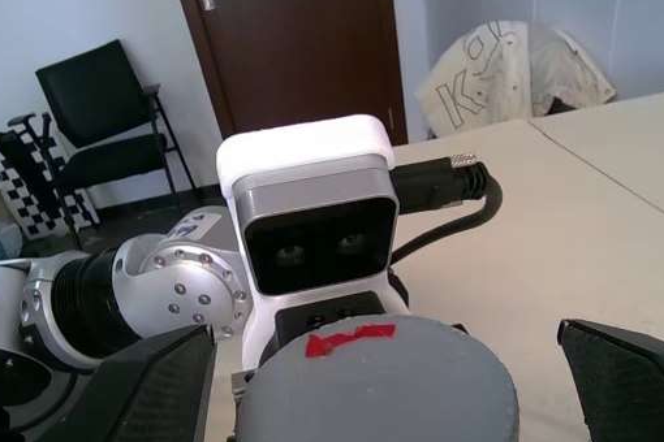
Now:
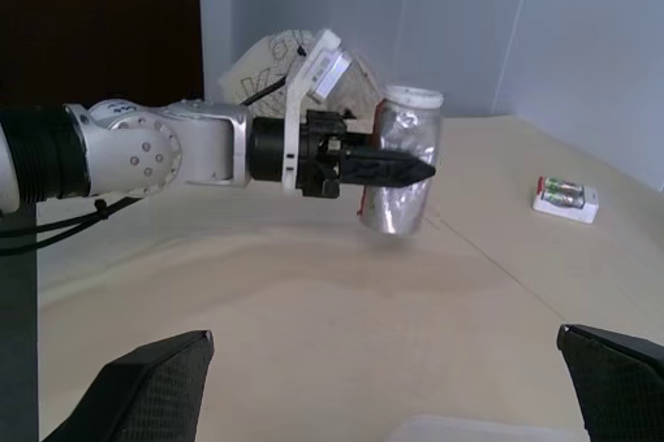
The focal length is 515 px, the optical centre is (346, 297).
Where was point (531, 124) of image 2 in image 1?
out of view
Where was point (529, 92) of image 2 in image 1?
out of view
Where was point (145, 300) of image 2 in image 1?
hidden
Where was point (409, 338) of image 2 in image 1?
hidden
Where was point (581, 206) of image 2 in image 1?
out of view
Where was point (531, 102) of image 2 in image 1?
out of view
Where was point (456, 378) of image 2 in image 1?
out of view
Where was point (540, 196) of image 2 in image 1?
out of view
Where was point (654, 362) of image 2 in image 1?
on the gripper
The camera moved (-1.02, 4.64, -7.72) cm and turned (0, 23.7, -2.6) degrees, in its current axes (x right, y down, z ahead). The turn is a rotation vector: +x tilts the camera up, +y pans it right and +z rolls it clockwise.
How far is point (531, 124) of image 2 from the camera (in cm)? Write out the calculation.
Same point in image 1: out of view, so can't triangulate
Depth by eye ≈ 93.9 cm
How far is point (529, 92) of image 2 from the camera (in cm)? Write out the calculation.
Same point in image 1: out of view, so can't triangulate
Depth by eye ≈ 93.3 cm
